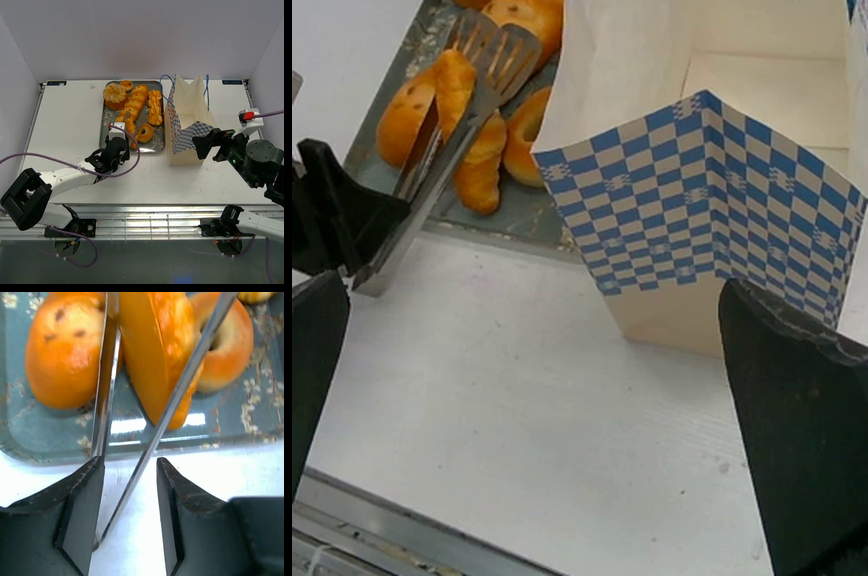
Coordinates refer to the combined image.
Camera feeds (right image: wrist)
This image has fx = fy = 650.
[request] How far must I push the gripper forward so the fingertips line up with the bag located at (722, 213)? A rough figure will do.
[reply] Roughly 130 mm.
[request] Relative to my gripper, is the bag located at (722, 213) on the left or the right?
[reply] Right, no doubt.
